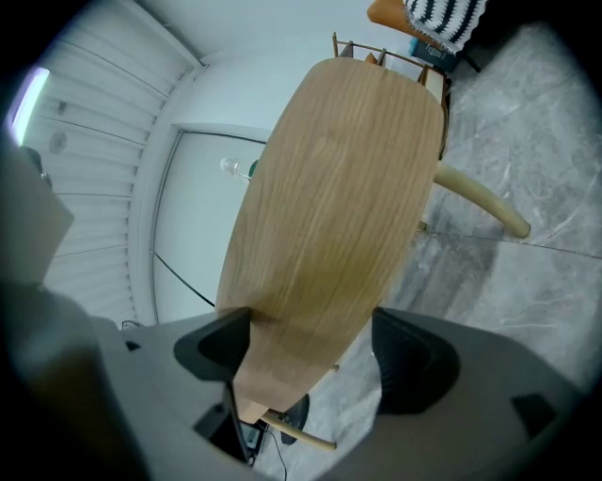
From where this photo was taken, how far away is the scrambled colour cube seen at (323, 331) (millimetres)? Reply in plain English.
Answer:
I don't see the scrambled colour cube anywhere in the frame.
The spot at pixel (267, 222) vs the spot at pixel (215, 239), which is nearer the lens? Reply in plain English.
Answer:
The spot at pixel (267, 222), by the look of it.
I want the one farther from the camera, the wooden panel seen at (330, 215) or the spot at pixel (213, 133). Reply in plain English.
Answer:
It's the spot at pixel (213, 133).
